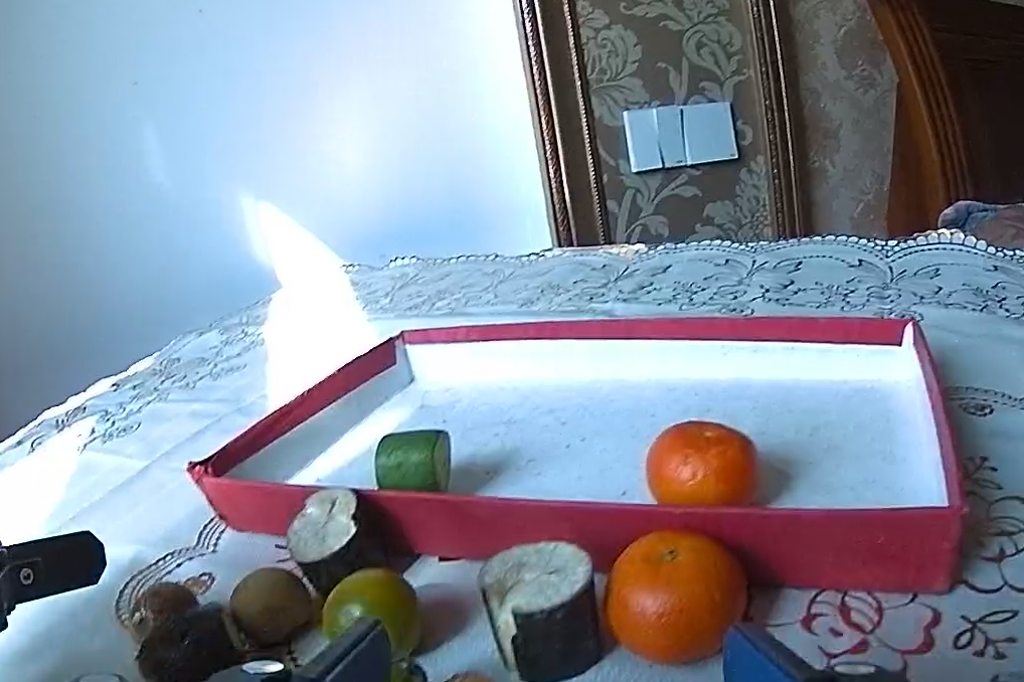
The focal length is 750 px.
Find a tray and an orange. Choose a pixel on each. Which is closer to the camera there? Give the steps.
Tray: pixel (551, 413), depth ≈ 39.9 cm
Orange: pixel (674, 594), depth ≈ 21.0 cm
Depths: 21.0 < 39.9
Closer: orange
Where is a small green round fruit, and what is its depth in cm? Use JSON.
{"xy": [377, 594], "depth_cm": 23.4}
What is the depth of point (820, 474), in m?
0.301
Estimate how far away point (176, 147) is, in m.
0.870
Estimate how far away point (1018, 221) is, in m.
0.975
